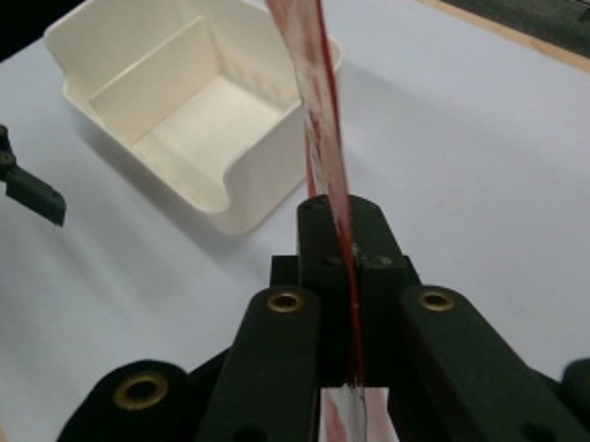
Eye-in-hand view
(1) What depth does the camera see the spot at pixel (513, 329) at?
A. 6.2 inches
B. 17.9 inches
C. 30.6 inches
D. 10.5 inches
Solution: D
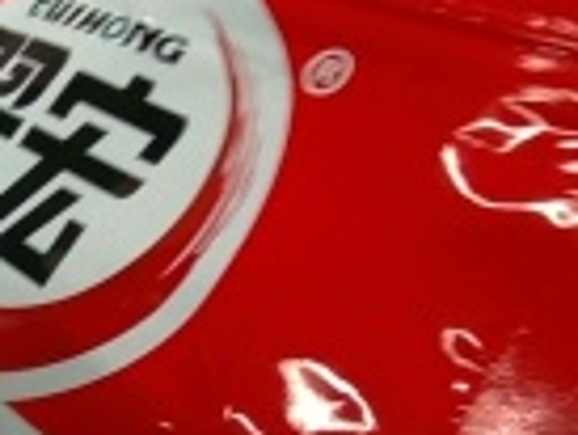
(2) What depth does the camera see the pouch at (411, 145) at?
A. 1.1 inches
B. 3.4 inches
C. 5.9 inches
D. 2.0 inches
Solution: B
